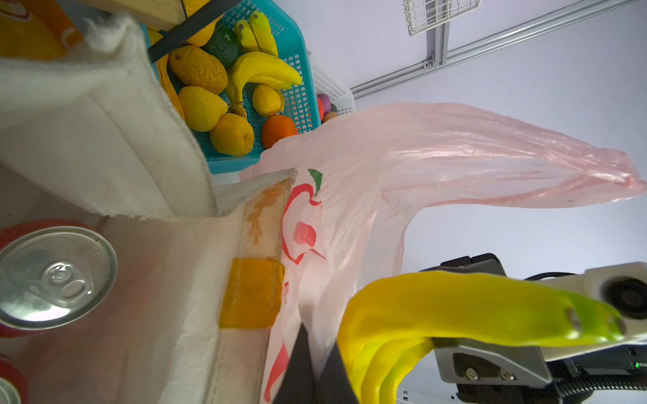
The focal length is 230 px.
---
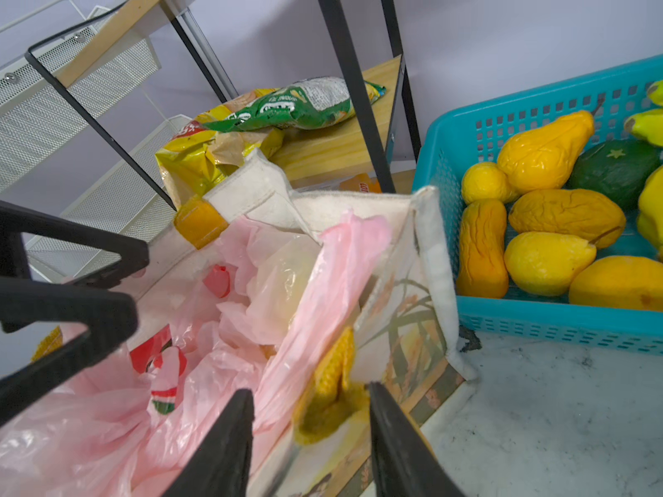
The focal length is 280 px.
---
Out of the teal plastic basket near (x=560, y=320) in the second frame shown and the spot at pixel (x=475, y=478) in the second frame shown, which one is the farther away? Between the teal plastic basket near (x=560, y=320) in the second frame shown and the spot at pixel (x=475, y=478) in the second frame shown, the one lying at greater depth is the spot at pixel (x=475, y=478) in the second frame shown.
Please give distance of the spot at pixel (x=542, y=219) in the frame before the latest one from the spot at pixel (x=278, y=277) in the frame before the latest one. A string stretched from the spot at pixel (x=542, y=219) in the frame before the latest one to the spot at pixel (x=278, y=277) in the frame before the latest one would measure 76.8 cm.
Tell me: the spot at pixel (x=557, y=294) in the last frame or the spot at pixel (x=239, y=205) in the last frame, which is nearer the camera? Measured from the camera, the closer of the spot at pixel (x=557, y=294) in the last frame and the spot at pixel (x=239, y=205) in the last frame is the spot at pixel (x=239, y=205) in the last frame.
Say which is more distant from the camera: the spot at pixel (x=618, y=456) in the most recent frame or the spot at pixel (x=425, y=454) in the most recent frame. Of the spot at pixel (x=618, y=456) in the most recent frame and the spot at pixel (x=425, y=454) in the most recent frame, the camera is farther from the spot at pixel (x=618, y=456) in the most recent frame.
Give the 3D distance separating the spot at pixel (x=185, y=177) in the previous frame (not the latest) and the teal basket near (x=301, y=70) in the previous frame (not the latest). The actual distance between the spot at pixel (x=185, y=177) in the previous frame (not the latest) and the teal basket near (x=301, y=70) in the previous frame (not the latest) is close to 46.1 cm.
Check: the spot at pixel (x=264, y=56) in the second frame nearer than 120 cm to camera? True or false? True
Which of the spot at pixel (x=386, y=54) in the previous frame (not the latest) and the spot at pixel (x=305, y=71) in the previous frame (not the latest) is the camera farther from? Of the spot at pixel (x=386, y=54) in the previous frame (not the latest) and the spot at pixel (x=305, y=71) in the previous frame (not the latest), the camera is farther from the spot at pixel (x=386, y=54) in the previous frame (not the latest).
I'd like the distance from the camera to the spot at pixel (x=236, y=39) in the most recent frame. The photo places the spot at pixel (x=236, y=39) in the most recent frame at a depth of 52.5 cm.
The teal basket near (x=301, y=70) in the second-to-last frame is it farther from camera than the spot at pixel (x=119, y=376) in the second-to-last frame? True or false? True
